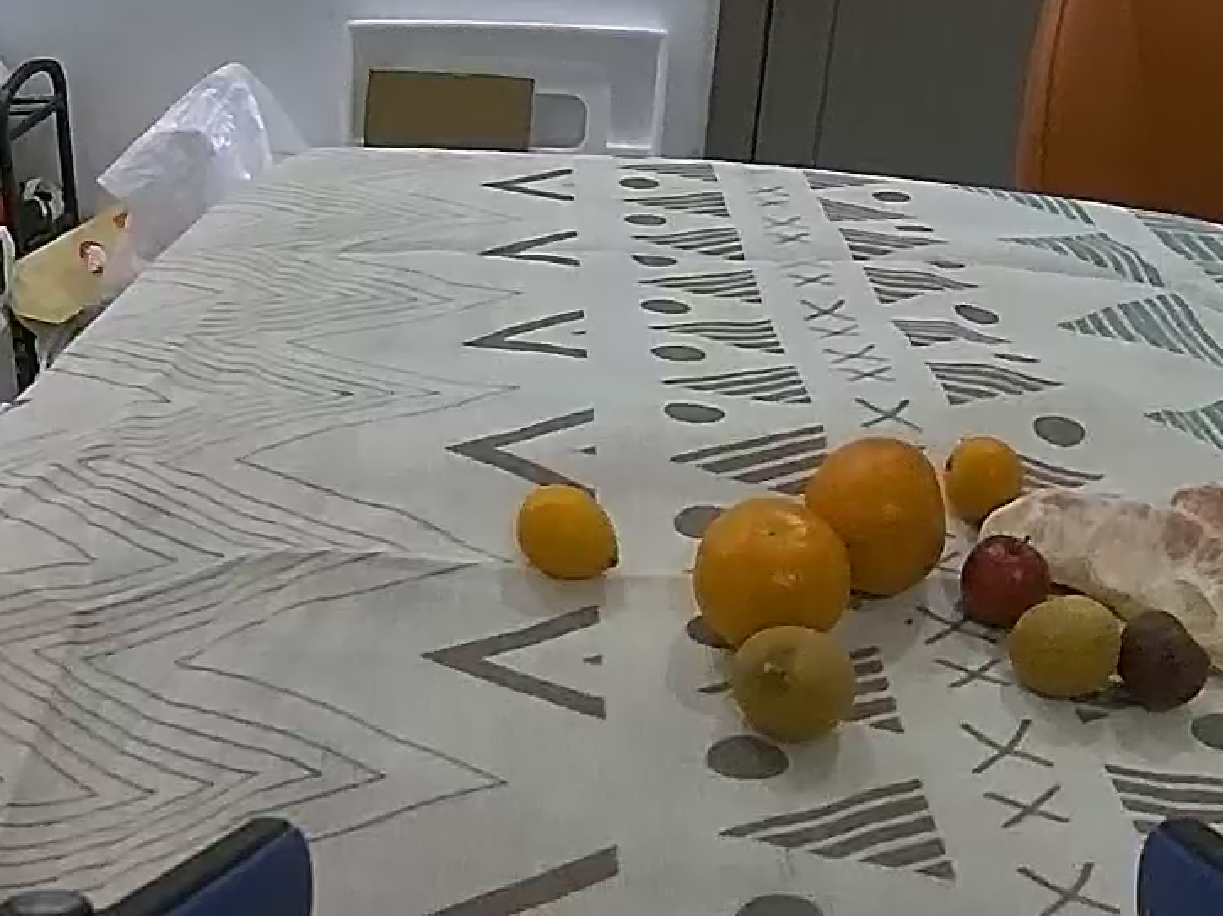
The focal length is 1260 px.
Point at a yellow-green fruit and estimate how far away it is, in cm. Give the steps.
Location: (795, 680)
Endpoints: (734, 704), (853, 664)
Size in pixels = sqrt((853 - 734)^2 + (704 - 664)^2) = 126 px
True size ≈ 2.9 cm
Distance = focal length * true size / size in pixels = 1260 * 2.9 / 126 = 29.0 cm
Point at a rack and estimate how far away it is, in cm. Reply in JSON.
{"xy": [49, 142], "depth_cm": 167.1}
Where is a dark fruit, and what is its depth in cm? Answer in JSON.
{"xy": [1166, 663], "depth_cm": 30.5}
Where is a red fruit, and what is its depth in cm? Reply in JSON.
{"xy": [1006, 579], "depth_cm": 32.9}
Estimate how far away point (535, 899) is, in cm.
24.0
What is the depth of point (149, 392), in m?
0.381
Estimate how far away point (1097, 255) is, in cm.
56.4
